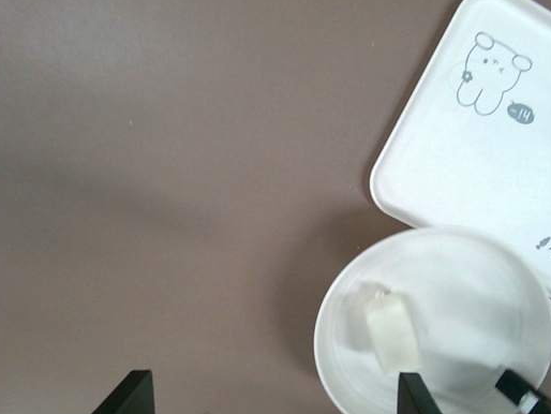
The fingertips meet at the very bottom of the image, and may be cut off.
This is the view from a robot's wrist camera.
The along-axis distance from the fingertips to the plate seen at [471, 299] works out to 25.2 centimetres.
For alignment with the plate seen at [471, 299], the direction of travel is right.
